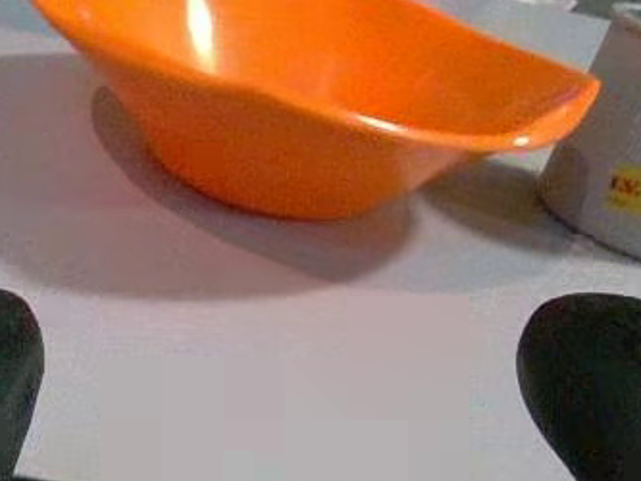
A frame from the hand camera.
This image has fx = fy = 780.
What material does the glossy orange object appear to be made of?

Shiny plastic, it seems

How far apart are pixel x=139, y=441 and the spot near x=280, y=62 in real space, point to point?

About 0.208 meters.

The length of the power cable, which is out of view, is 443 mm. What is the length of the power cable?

The power cable is 443 mm long.

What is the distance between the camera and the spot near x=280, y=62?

About 0.331 meters.

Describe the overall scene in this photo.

A glossy orange bowl-like container with a flared rim sits on a pale, smooth surface and casts soft shadows. Part of a whitish-grey object with a small yellow label is visible at the right. Two dark gripper fingers show at the lower left and right.

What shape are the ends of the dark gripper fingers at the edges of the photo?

Rounded

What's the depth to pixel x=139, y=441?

About 0.161 meters.

